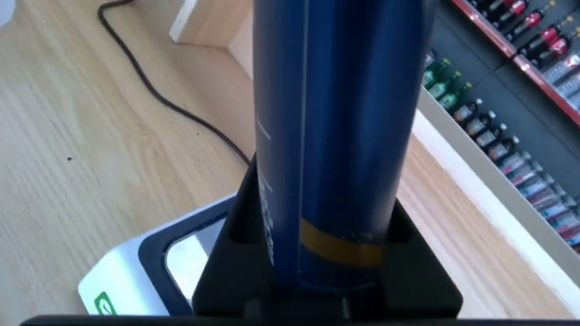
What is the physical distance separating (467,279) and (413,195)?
10.6cm

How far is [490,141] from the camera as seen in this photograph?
5.007ft

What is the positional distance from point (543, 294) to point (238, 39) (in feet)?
1.538

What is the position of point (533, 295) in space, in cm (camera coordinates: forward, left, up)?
(30.0, -23.7, -12.9)

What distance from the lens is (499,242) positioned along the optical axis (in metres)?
0.305

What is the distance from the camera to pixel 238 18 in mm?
431

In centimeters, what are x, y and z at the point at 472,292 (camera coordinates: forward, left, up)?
(33.4, -19.9, -14.1)

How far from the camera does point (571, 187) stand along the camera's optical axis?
155.2cm

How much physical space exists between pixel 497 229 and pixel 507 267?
0.043 m

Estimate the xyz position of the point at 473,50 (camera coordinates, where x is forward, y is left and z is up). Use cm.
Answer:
(165.7, -99.1, 60.7)

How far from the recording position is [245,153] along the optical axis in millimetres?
331

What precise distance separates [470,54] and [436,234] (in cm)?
170.1

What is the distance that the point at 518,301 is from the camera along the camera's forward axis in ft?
1.016

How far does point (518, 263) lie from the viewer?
29.8 centimetres

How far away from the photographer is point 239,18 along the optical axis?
431 millimetres

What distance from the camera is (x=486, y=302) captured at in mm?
329
